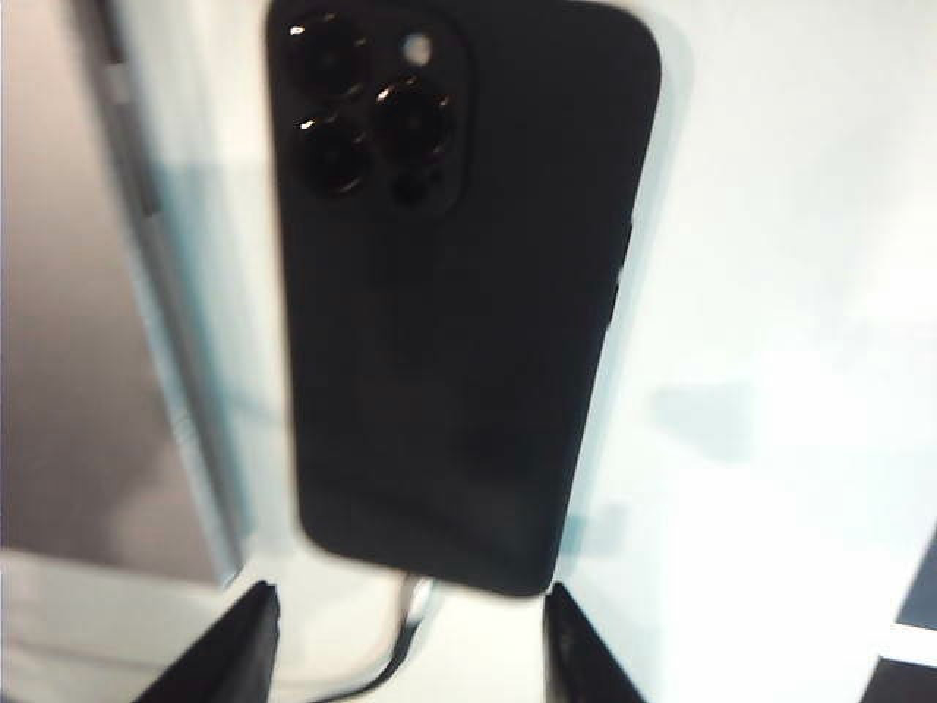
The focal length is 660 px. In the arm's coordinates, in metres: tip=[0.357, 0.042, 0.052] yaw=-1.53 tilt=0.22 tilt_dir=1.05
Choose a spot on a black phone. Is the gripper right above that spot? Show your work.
Black phone: pixel (453, 295)
Going straight down, the gripper lands at: (502, 380)
Offset right in the picture ~ -0.012 m
Offset up in the picture ~ 0.021 m
Picture right, in the arm's axes = (cos(yaw), sin(yaw)) = (cos(-1.53), sin(-1.53)) = (0.041, -0.999)
Picture up, in the arm's axes = (-sin(yaw), cos(yaw)) = (0.999, 0.041)
Move = offset right * picture right + offset up * picture up = -0.012 * (0.041, -0.999) + 0.021 * (0.999, 0.041) = (0.020, 0.013) m
New position = tip + move = (0.357, 0.042) + (0.020, 0.013) = (0.377, 0.055) m
Distance to move = sqrt(0.020**2 + 0.013**2) = 0.024 m
Lined up (within 0.02 m)? 0.024 >= 0.02, so no
